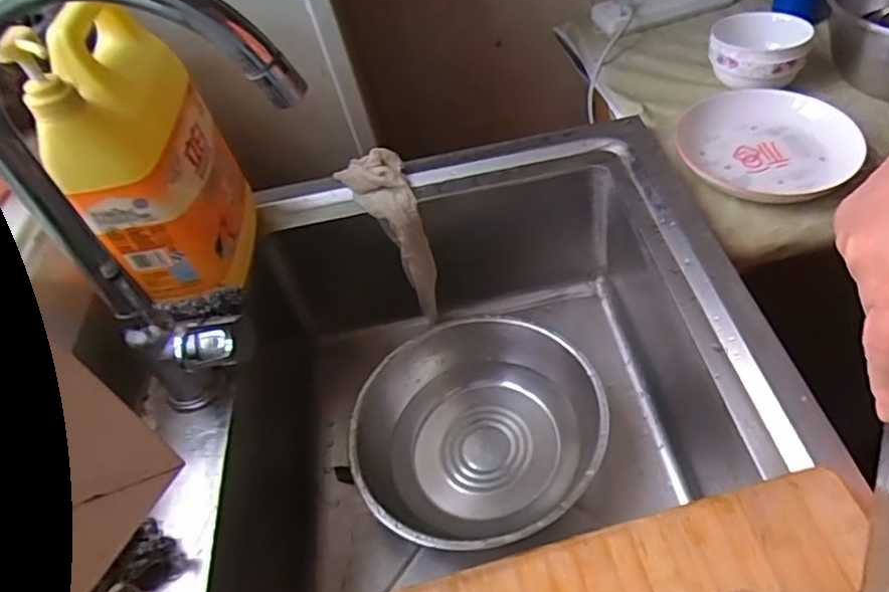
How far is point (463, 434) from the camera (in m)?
0.650
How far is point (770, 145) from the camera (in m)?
0.708
